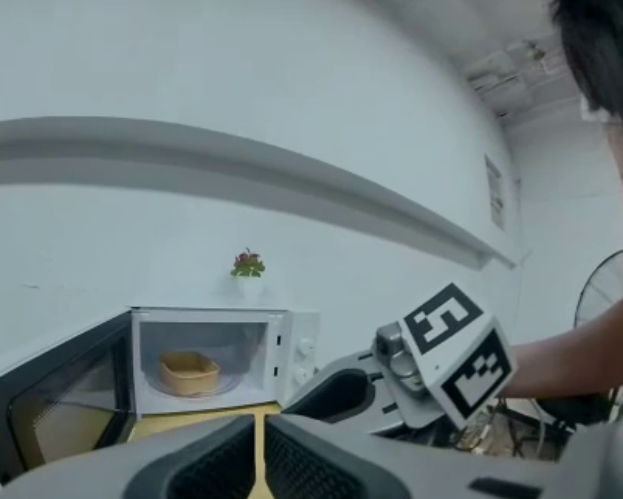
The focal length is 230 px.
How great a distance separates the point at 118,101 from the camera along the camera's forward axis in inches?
19.21

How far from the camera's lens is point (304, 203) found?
3.180ft

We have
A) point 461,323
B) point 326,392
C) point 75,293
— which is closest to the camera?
point 461,323

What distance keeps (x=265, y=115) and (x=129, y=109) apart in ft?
1.360

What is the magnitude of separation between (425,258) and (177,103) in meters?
1.419

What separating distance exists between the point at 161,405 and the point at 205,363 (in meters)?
0.161

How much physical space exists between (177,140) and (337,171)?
564mm

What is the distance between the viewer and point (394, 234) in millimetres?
1257

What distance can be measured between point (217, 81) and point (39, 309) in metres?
0.928

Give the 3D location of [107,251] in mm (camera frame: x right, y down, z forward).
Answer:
(-622, -19, 556)

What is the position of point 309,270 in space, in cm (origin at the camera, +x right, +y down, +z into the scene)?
(-0.8, 8.3, 95.0)

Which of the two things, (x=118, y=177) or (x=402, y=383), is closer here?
(x=402, y=383)

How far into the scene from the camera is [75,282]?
48.4 centimetres

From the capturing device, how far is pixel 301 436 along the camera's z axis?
0.070 m

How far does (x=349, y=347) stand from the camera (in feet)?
3.401

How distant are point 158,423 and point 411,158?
4.537ft

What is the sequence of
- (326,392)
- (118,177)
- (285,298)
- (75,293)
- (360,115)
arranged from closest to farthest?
1. (326,392)
2. (75,293)
3. (118,177)
4. (285,298)
5. (360,115)

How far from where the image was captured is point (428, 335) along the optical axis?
0.159m

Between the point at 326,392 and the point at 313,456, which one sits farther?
the point at 326,392

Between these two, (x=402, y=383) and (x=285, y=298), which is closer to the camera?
(x=402, y=383)

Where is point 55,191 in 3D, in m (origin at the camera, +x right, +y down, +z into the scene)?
(-0.794, -0.240, 0.480)

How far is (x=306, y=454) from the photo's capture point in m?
0.061

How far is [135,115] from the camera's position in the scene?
0.513 metres
